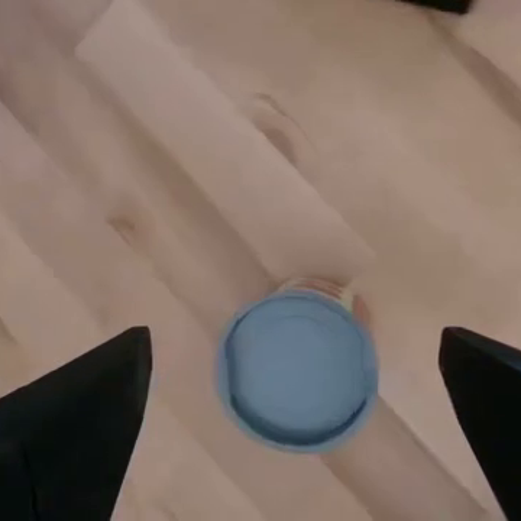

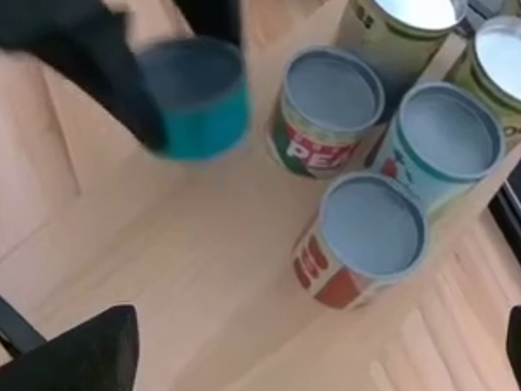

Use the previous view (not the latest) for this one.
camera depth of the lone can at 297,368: 17.7 cm
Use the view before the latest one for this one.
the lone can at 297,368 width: 6.2 cm
